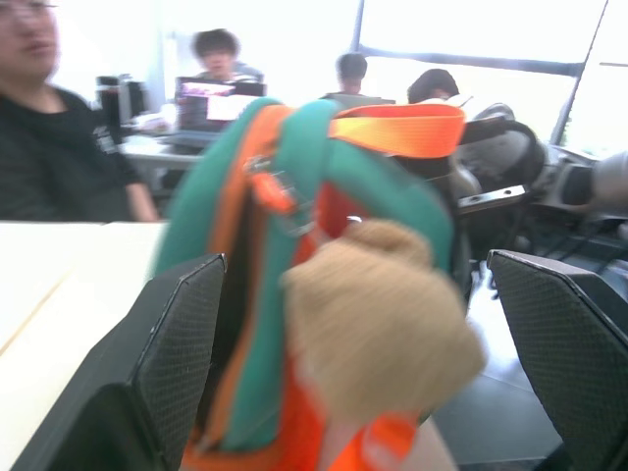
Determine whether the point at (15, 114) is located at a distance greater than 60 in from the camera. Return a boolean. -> false
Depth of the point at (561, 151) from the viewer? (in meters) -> I'd estimate 0.35 m.
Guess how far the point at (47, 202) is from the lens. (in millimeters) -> I'd say 859 mm.
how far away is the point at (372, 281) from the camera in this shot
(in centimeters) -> 11 cm or so.
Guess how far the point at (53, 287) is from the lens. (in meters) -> Roughly 0.48 m from the viewpoint.
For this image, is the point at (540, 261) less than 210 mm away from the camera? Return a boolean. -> true
